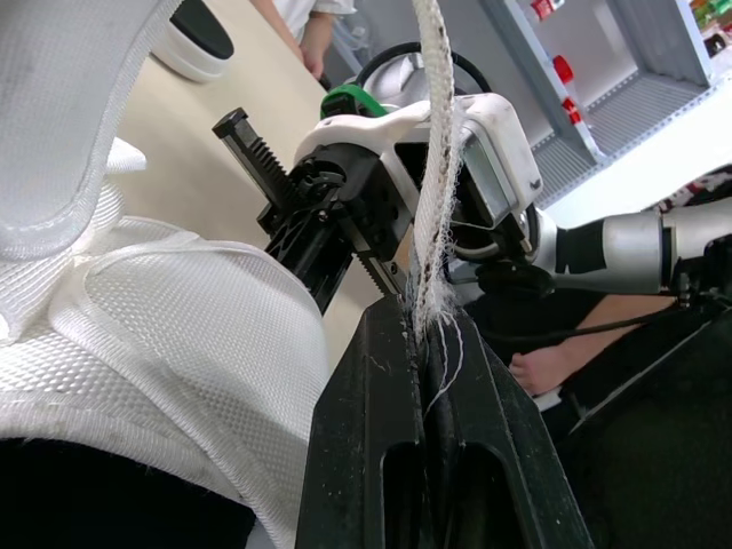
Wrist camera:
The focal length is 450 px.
Query: What's the depth of the thin white strap at (432, 172) in this frame? Answer in inches.
Result: The thin white strap at (432, 172) sits about 2.9 in away.
Query: How far back from the lens is pixel (206, 88)? Answer in inches.
Result: 12.5 in.
Query: What is the depth separation between pixel (182, 323) and pixel (289, 236), the farther of the two? Answer in inches.
Result: By about 3.3 in.
Query: Check whether the distance from the camera to pixel (237, 470) exceeds 6.4 in.
Result: no
Query: How far does pixel (676, 304) lie from the point of view of this shot? Answer in inches.
Result: About 12.6 in.
Query: How far back from the lens is pixel (73, 361)? Answer in inches.
Result: Looks like 3.0 in.
Query: how far apart pixel (237, 470) and the thin white strap at (432, 172)
Answer in inches.
Result: That's roughly 2.4 in.
Query: How far off is pixel (167, 421) from whoever took this picture? Answer in inches.
Result: It's roughly 2.9 in from the lens.
